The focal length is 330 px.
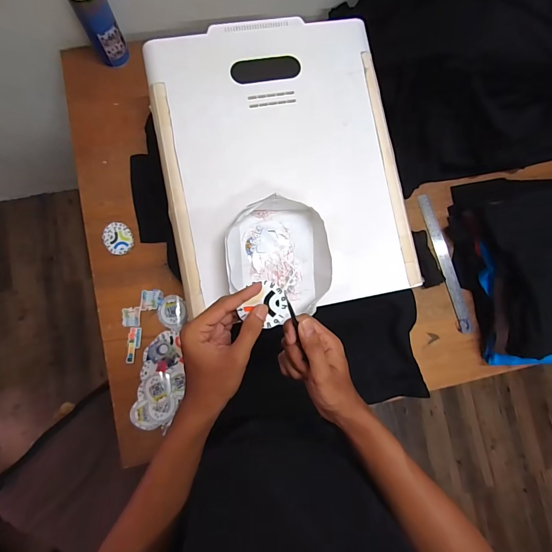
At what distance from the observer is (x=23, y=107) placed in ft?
5.161

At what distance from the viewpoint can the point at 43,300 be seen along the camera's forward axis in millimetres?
1443

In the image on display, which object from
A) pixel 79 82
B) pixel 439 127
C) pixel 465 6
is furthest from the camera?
pixel 79 82

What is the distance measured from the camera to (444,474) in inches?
58.36

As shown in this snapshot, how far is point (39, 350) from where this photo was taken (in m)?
1.432

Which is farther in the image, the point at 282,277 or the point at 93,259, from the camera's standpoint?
the point at 93,259

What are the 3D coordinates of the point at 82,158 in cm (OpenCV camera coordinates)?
(-41.7, -25.2, 71.5)

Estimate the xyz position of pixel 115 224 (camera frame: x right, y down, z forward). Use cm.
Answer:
(-33.8, -10.9, 70.1)

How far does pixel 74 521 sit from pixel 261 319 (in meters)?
0.858

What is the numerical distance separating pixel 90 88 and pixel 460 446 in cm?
187.8

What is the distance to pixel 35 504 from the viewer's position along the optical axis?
80.9cm

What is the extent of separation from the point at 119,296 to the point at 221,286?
0.862 ft

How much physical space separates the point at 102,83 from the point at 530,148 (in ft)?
3.106

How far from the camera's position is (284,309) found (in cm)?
38.0

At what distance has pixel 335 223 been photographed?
0.560 meters

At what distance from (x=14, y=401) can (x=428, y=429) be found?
1.778 m

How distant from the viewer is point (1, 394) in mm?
1379

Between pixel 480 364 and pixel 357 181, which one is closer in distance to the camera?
pixel 357 181

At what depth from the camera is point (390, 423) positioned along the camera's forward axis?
1.480 m

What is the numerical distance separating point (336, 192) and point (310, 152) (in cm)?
8.3

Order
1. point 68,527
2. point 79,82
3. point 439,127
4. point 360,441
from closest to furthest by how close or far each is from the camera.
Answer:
point 360,441
point 439,127
point 79,82
point 68,527

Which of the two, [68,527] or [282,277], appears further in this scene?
[68,527]

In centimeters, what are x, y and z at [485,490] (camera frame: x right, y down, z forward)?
(93.8, 96.1, 149.0)
